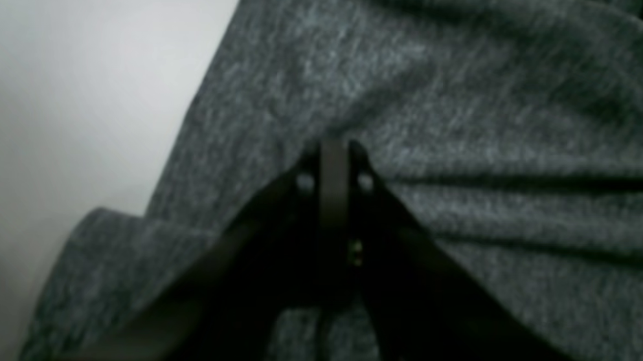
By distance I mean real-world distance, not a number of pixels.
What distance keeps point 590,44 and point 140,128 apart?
0.16 metres

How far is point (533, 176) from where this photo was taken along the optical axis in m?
0.12

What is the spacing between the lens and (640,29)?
0.13 meters

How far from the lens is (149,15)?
0.12 meters

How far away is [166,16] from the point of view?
0.402 feet

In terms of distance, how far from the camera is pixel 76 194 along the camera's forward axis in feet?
0.36

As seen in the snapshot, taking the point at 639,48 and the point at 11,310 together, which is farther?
the point at 639,48

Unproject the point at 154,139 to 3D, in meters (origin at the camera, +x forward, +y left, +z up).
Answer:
(0.114, 0.054, 0.013)

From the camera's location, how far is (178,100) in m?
0.12

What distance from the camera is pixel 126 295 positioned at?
102mm

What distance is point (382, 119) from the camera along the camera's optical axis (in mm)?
123

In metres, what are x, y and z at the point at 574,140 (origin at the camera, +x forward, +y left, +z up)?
(0.126, -0.092, 0.015)

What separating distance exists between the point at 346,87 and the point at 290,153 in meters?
0.03

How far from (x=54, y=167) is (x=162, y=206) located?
0.04 metres

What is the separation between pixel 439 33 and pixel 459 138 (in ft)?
0.14

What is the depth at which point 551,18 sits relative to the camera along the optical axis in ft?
0.41

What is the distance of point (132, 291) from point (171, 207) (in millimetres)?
26

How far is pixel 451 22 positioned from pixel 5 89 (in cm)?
15.3

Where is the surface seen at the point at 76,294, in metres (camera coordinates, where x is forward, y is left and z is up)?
(0.102, 0.071, -0.033)
